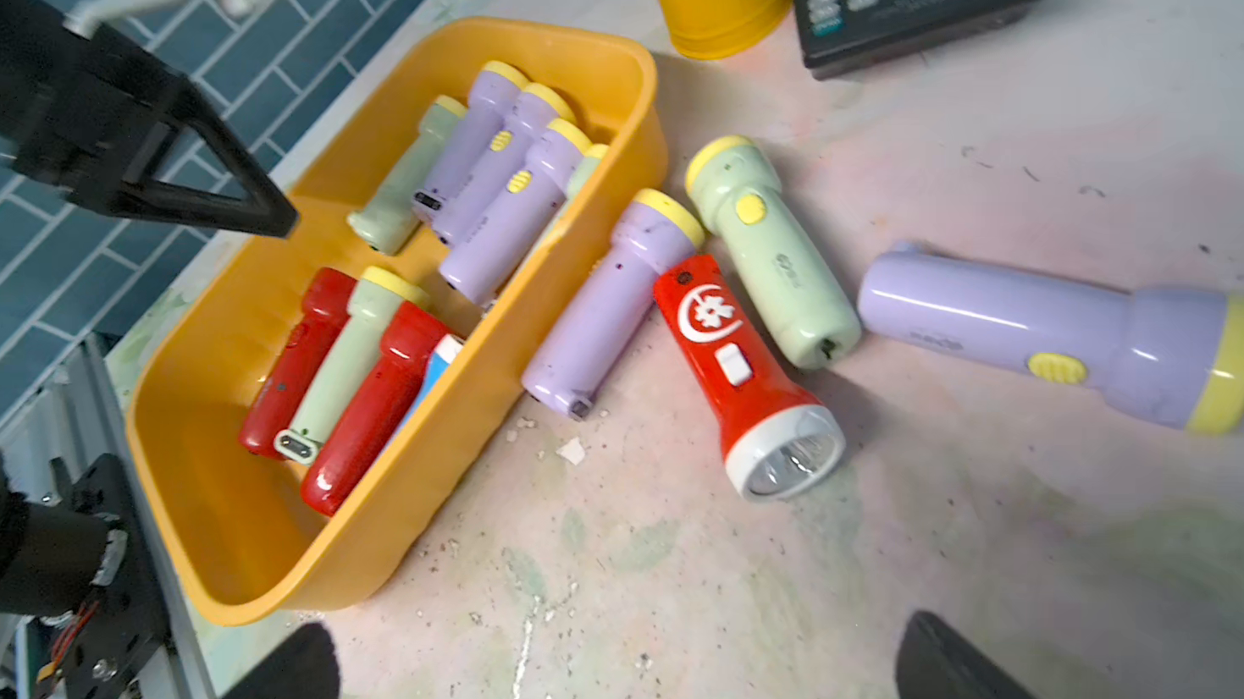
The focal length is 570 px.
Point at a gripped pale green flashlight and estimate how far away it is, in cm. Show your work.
Position in the image: (732, 182)
Edges: (708, 145), (833, 360)
Apparent span = √((833 - 708)² + (360 - 145)²) = 249 px
Actual span ≈ 12.3 cm
Distance from the camera = focal length × actual span / apparent span = 570 × 12.3 / 249 = 28.2 cm
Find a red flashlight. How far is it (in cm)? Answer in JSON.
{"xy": [325, 299], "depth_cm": 38.3}
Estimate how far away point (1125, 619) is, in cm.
19.4
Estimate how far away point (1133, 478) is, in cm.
21.0
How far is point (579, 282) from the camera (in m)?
0.320
